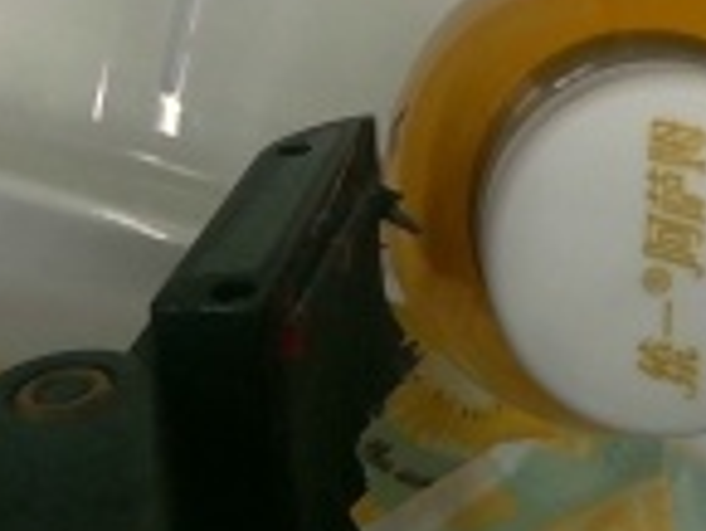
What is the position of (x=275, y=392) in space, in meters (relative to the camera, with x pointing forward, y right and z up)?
(0.077, -0.005, -0.009)

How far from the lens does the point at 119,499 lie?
0.064 meters

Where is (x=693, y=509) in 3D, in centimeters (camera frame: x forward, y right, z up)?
(20.9, 6.9, -4.9)

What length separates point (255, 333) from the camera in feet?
0.249

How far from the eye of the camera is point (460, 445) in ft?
0.733

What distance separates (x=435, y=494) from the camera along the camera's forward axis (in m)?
0.209

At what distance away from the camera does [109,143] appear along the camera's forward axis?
26.8cm

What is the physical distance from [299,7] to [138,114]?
0.047m

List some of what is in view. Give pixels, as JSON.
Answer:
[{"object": "bottle", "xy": [625, 216]}]

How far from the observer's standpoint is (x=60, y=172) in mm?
248

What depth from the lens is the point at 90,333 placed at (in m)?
0.279

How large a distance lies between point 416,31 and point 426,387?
0.270ft

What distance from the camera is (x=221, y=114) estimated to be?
0.854 feet

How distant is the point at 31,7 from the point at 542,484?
16.5 centimetres

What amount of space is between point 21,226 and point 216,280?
0.209 metres
